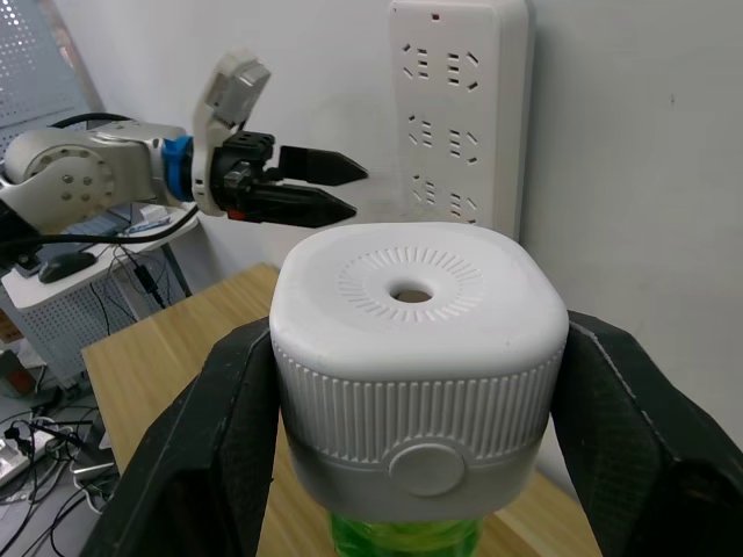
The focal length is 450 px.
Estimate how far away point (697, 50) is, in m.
0.183
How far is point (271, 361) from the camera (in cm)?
8.6
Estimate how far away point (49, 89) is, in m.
1.087
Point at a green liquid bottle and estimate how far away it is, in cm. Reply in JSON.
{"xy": [399, 536], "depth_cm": 9.1}
